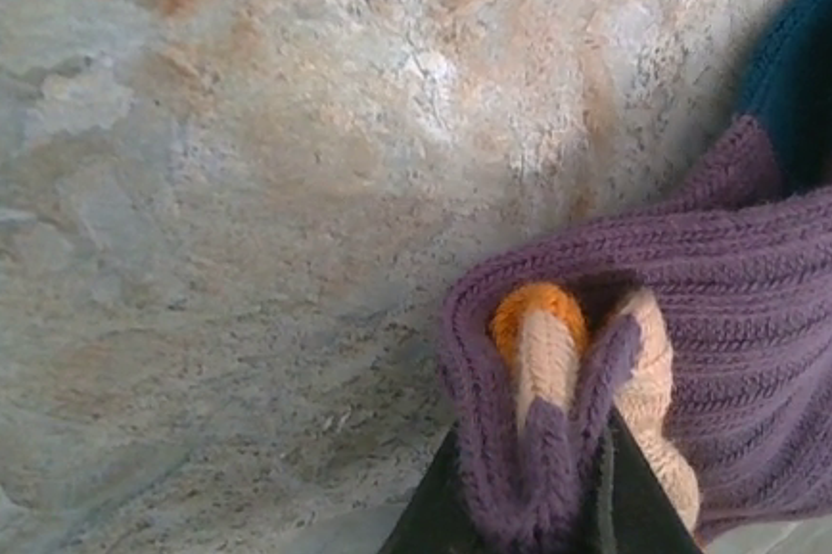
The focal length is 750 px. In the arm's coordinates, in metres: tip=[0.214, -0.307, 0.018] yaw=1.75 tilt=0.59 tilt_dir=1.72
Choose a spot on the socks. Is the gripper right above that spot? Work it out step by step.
Socks: pixel (813, 303)
Where the gripper would land: (491, 382)
Error right in the picture ≈ 0.038 m
Error up in the picture ≈ 0.011 m
Picture right, in the arm's axes = (cos(yaw), sin(yaw)) = (cos(1.75), sin(1.75)) = (-0.178, 0.984)
Picture up, in the arm's axes = (-sin(yaw), cos(yaw)) = (-0.984, -0.178)
Move = error right × picture right + error up × picture up = 0.038 × (-0.178, 0.984) + 0.011 × (-0.984, -0.178) = (-0.018, 0.035) m
New position = tip + move = (0.214, -0.307) + (-0.018, 0.035) = (0.196, -0.272) m
Length of the move = √((-0.018)² + 0.035²) = 0.039 m
Lined up (within 0.02 m)? 0.039 ≥ 0.02, so no
